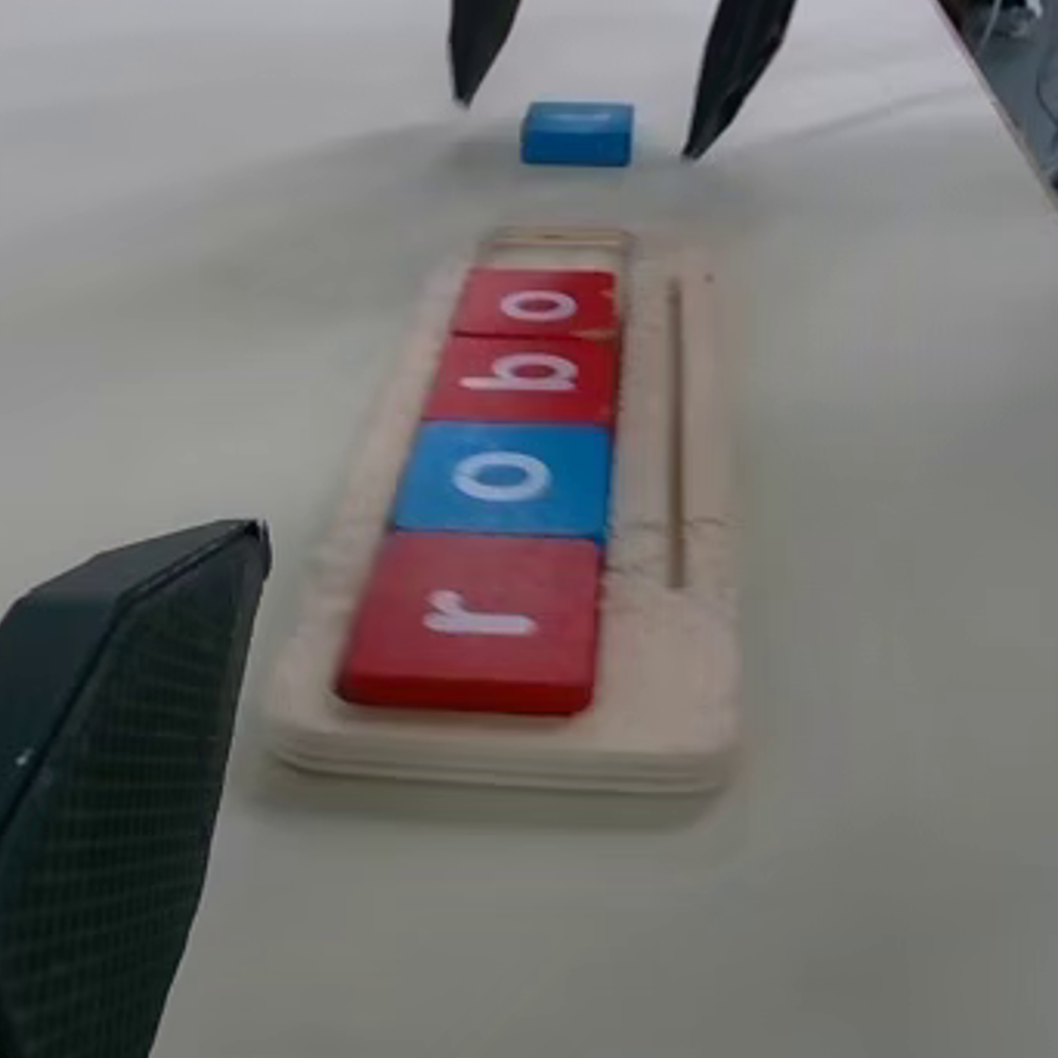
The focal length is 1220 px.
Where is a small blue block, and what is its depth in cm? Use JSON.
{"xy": [481, 474], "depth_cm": 19.8}
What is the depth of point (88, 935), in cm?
6.7
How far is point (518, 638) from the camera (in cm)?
16.4
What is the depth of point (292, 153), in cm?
35.9
